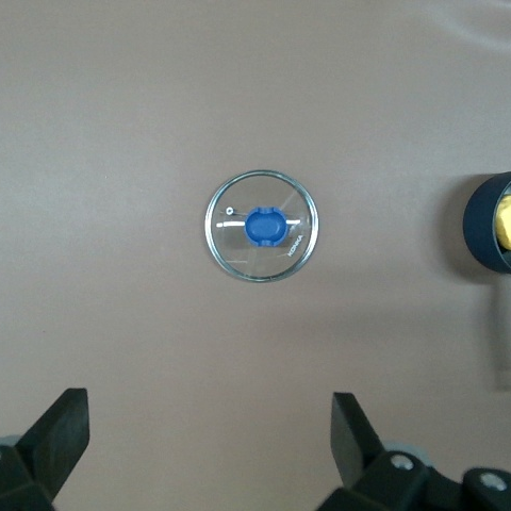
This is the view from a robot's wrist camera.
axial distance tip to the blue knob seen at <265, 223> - 42.5 centimetres
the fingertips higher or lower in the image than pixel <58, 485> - Higher
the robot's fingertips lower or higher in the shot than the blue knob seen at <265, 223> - Lower
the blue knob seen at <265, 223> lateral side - Right
